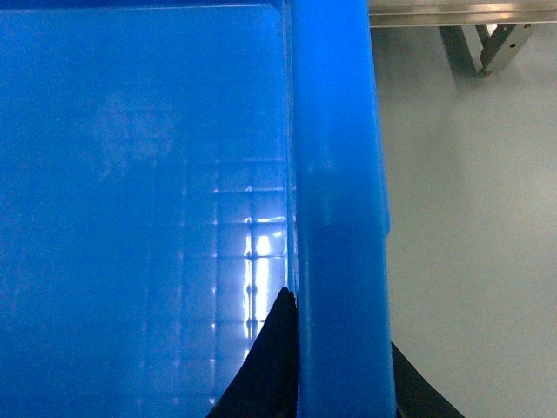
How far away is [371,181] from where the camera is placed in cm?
6.4

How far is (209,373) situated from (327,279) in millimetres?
175

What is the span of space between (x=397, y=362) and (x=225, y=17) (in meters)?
0.266

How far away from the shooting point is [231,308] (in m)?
0.212

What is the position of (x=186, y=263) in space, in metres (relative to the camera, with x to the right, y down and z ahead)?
(-0.060, 0.029, 0.215)

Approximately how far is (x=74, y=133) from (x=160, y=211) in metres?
0.087

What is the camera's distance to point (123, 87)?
0.249 meters

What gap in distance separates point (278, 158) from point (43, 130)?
0.165 metres

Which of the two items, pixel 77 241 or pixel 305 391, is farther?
pixel 77 241

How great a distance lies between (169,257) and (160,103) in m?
0.110

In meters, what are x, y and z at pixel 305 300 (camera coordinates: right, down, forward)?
(0.004, 0.015, 0.064)

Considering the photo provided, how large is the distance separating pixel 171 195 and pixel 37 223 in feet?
0.290

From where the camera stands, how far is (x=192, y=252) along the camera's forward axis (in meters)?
0.217

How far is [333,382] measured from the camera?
6.1 cm

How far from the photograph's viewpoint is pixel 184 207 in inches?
8.90

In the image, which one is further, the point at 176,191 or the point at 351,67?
the point at 176,191

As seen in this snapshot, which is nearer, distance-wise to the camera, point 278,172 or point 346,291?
point 346,291

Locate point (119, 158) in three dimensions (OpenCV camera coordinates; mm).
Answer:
(-111, -40, 235)

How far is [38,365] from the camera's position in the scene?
0.208 meters

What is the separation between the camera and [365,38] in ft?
0.227

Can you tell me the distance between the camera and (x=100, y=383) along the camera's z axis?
0.687 ft
